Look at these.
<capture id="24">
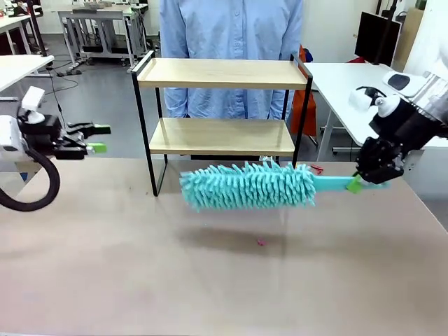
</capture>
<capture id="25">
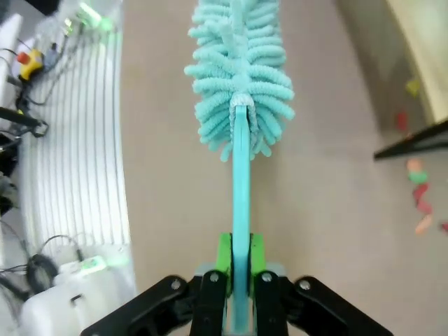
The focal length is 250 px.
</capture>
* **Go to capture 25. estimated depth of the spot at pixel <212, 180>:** 37.7 centimeters
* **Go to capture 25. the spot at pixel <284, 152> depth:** 36.2 centimeters
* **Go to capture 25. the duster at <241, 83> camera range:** 13.1 centimeters
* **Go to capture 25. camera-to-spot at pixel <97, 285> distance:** 45.2 centimeters
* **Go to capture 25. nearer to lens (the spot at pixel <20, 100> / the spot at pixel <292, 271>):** the spot at pixel <292, 271>
